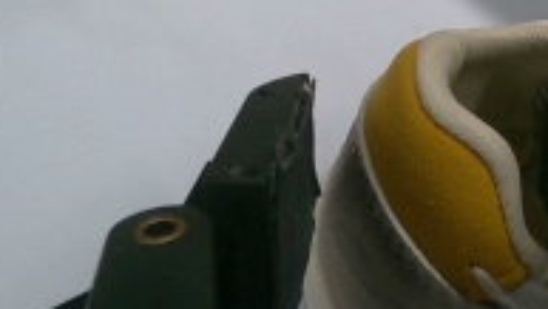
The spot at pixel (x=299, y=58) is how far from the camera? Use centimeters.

I'd estimate 18.0 cm.

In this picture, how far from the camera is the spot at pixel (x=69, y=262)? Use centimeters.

Looks like 14.8 cm.

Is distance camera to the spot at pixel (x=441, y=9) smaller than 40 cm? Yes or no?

yes

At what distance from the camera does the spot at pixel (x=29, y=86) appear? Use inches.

About 6.9 in from the camera.

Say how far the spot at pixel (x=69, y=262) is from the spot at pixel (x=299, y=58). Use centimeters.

7.9 cm

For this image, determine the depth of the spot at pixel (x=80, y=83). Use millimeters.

It's about 176 mm away.

